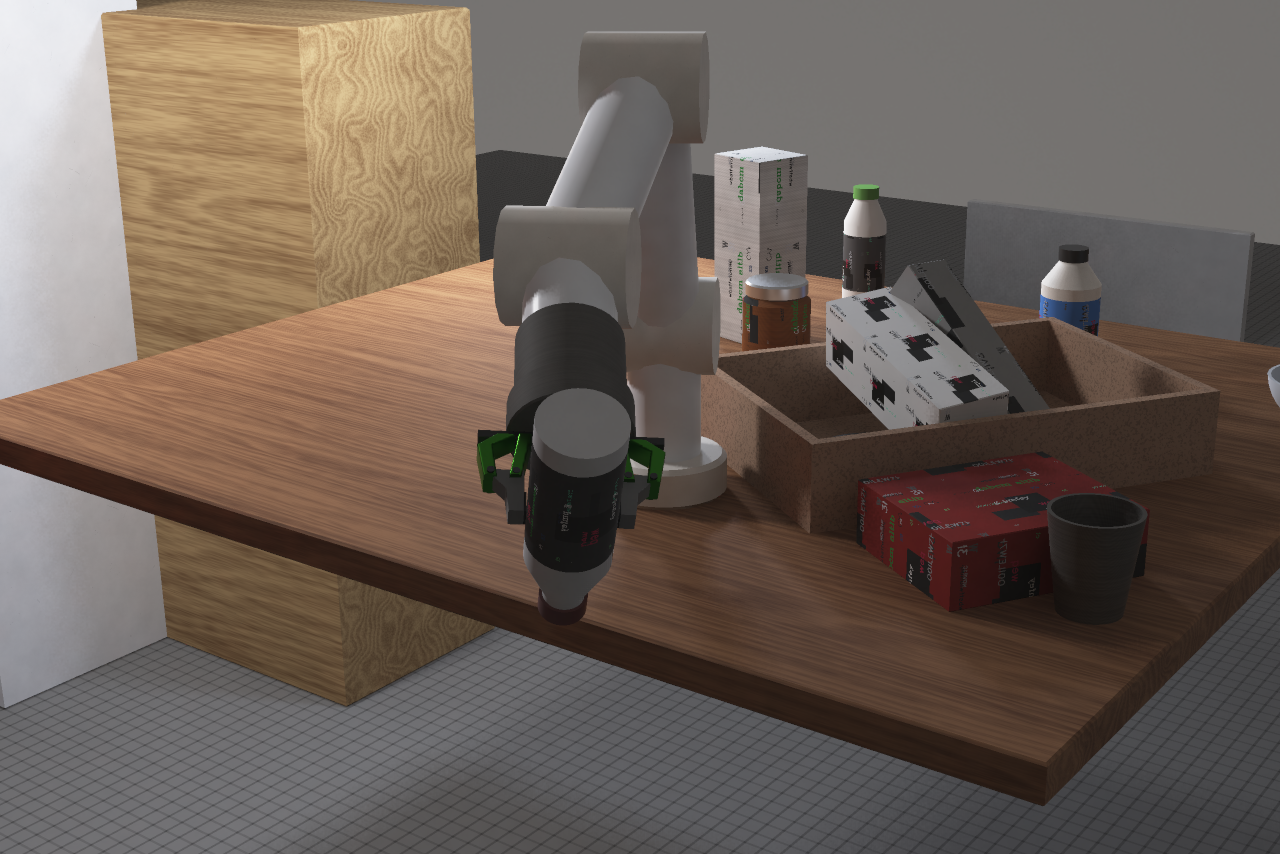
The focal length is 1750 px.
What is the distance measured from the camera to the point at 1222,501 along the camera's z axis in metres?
1.441

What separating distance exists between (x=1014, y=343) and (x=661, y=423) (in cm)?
44.2

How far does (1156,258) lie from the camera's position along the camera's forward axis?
472.1 cm

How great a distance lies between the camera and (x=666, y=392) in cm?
142.2

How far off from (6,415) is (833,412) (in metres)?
0.799

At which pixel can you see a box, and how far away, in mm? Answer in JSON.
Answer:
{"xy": [757, 223], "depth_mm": 1842}

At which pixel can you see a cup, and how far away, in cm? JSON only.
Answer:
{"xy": [1093, 554], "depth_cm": 119.5}

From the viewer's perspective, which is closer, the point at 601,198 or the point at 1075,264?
the point at 601,198

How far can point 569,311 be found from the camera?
3.542ft

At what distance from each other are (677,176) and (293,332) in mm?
793

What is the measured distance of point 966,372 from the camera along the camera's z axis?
1.452m

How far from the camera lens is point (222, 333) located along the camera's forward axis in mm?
2758

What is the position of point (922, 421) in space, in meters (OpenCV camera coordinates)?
(0.233, -0.005, 1.441)

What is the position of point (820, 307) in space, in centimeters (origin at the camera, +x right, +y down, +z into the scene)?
(21.2, -14.0, 204.9)

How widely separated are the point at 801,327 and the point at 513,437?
2.394 feet

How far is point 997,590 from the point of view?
1251mm

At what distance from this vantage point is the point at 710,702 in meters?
2.826

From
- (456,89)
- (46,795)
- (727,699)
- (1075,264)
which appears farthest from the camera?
(456,89)
